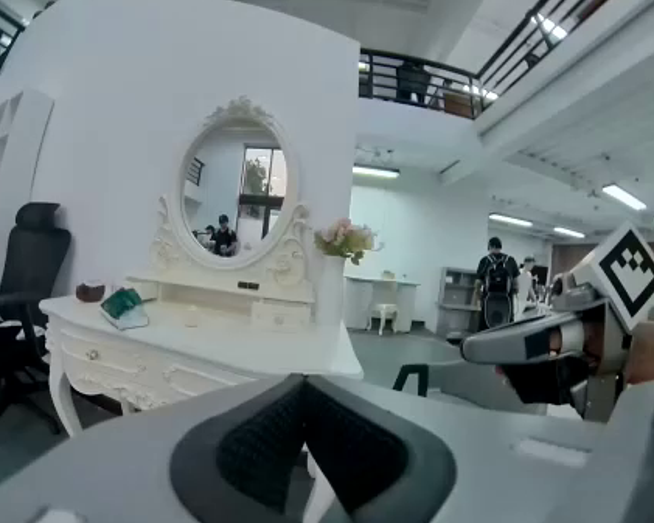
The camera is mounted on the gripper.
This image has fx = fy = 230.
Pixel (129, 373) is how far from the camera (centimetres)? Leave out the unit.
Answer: 46.2
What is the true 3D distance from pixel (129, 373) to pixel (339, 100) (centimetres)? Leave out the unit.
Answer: 122.5
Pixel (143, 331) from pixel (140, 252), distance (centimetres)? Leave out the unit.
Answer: 56.3
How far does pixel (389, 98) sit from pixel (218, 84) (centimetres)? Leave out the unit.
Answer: 265.4
